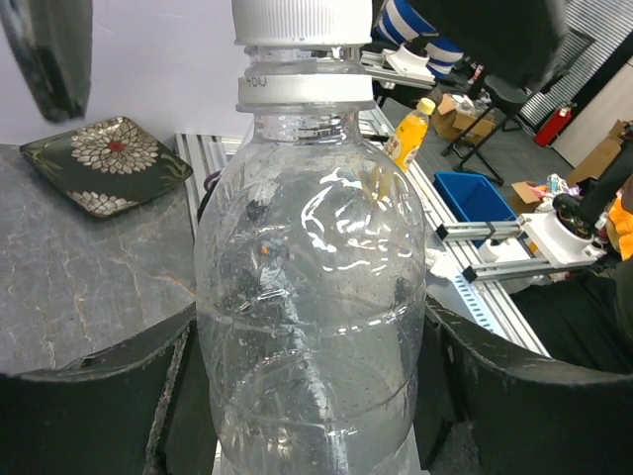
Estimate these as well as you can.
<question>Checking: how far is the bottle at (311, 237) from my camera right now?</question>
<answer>0.078m.</answer>
